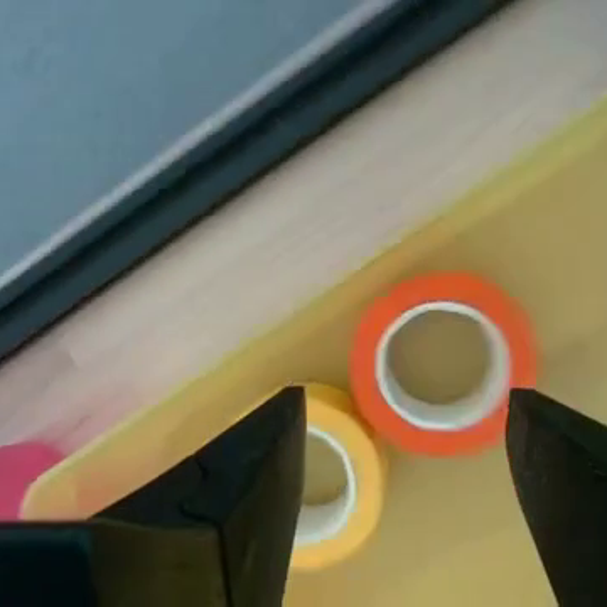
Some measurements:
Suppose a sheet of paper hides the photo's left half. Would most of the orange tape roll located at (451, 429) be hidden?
No
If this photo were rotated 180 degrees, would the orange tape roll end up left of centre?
Yes
